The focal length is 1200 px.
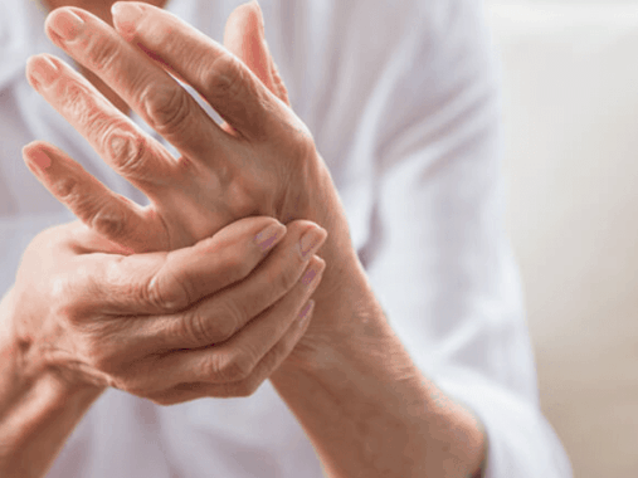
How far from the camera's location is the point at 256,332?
54 centimetres

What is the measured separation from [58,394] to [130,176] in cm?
16

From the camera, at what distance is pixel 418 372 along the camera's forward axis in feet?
2.19

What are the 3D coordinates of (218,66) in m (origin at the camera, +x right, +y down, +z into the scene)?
(-0.04, -0.07, 0.49)

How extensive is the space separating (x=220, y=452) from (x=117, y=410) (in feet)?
0.24

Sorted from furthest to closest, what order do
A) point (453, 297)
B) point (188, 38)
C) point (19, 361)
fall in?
point (453, 297), point (19, 361), point (188, 38)

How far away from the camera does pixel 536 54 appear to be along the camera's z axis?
0.89 m

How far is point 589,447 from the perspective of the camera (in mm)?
867

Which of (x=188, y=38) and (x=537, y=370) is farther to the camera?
(x=537, y=370)

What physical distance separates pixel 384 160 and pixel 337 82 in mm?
60

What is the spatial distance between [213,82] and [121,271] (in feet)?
0.32

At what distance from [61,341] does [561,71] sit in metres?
0.46

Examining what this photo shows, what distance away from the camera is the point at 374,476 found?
2.23 ft

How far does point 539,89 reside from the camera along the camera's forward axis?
0.88 metres

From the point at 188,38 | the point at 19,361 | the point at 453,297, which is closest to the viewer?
the point at 188,38

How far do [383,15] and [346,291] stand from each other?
269 mm

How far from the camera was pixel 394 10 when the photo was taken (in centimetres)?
80

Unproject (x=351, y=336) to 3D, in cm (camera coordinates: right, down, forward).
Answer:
(2, 5, 62)

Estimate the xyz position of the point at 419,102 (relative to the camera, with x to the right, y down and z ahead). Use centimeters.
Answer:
(7, -9, 79)

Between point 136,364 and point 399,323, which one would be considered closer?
point 136,364

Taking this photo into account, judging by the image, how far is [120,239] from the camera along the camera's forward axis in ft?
1.75

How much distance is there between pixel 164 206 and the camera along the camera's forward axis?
1.74 ft

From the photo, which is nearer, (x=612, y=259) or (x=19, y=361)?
(x=19, y=361)
